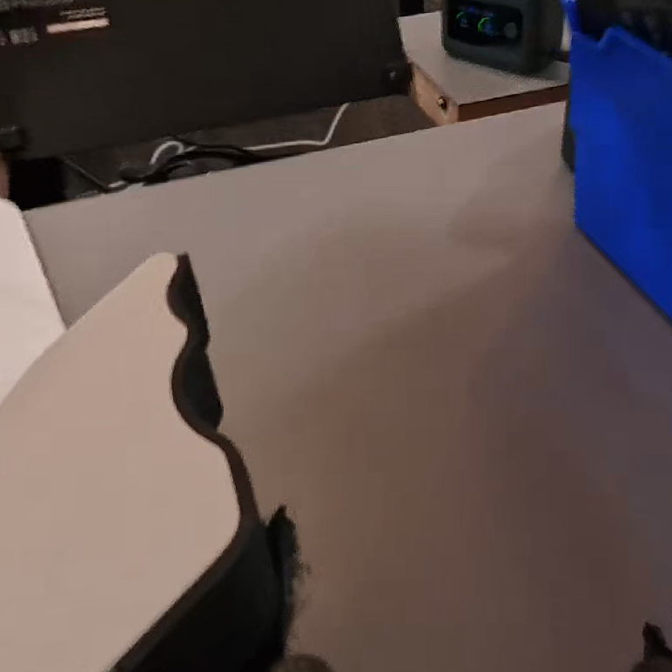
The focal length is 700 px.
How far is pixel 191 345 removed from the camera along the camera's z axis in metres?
0.10

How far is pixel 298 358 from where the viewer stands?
0.27 meters

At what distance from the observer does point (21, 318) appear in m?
0.30

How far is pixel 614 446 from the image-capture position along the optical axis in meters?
0.22

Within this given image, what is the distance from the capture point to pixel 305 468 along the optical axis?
9.26 inches

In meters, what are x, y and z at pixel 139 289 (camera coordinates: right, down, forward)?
(-0.029, -0.008, 0.118)

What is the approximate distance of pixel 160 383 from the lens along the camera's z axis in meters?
0.10

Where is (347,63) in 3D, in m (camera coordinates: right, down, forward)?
(0.011, -0.184, 0.469)

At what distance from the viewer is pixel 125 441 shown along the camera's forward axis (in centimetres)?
9.0

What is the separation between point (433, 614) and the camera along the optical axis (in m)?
0.19

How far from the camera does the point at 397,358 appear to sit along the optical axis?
26.6 cm

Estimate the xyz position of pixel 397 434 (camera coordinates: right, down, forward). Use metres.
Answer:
(0.023, 0.033, 0.240)
